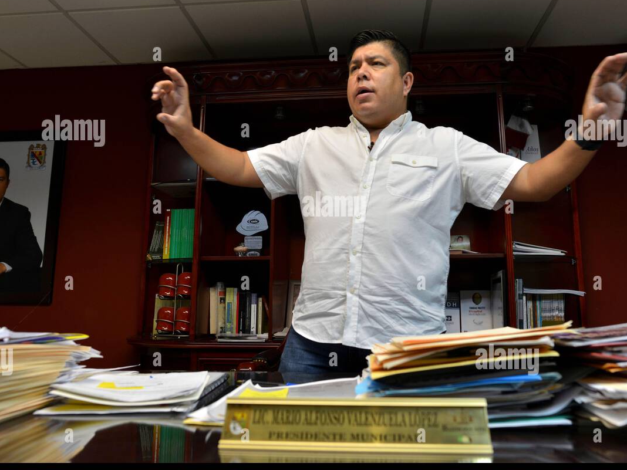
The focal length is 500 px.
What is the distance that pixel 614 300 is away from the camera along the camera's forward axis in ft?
10.4

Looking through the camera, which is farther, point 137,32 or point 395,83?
point 137,32

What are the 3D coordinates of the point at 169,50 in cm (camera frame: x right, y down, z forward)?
(-100, -128, 354)

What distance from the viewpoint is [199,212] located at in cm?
319

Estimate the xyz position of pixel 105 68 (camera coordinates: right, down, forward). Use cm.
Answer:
(-155, -124, 382)

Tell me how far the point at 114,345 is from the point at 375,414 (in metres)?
3.39

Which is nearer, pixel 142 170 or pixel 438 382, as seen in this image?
pixel 438 382

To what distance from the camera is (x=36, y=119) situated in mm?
3840

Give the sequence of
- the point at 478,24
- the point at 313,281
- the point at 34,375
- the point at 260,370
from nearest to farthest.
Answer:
the point at 34,375 < the point at 313,281 < the point at 260,370 < the point at 478,24

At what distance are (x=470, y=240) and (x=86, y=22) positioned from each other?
112 inches

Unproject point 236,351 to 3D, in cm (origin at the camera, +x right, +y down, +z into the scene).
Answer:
(-46, 70, 302)

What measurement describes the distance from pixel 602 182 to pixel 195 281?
2737mm

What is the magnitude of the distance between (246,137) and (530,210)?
6.58ft

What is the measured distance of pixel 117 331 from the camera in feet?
11.7

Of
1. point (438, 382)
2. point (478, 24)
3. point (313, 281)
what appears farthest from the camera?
point (478, 24)

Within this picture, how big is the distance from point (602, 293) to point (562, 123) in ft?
3.78

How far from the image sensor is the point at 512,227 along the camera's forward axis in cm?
306

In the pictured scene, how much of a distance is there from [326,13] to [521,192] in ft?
6.84

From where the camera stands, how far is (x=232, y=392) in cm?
83

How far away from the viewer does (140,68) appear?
378 cm

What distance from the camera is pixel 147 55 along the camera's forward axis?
11.9ft

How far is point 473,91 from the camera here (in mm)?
2975

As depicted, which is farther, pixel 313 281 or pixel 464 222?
pixel 464 222
